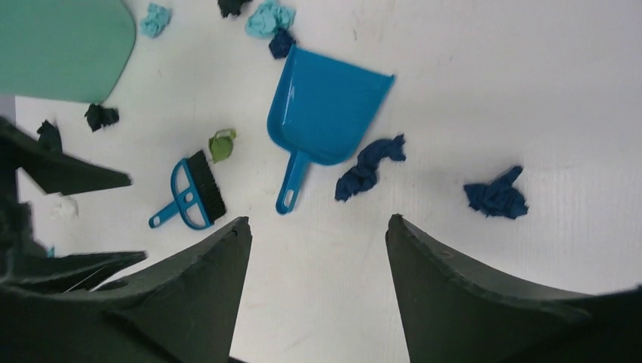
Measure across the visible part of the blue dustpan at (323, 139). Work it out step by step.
Physical span: about 10.9 cm
Edge pixels: (267, 121), (354, 150)
Apparent span = sqrt((354 - 267)^2 + (150 - 121)^2) = 92 px
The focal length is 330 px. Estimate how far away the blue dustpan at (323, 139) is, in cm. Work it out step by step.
Depth = focal length * physical span / apparent span = 330 * 10.9 / 92 = 39.1 cm
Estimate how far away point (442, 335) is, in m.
0.081
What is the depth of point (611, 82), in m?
0.255
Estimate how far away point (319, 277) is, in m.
0.383
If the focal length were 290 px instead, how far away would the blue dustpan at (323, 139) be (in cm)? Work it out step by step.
Depth = focal length * physical span / apparent span = 290 * 10.9 / 92 = 34.4 cm
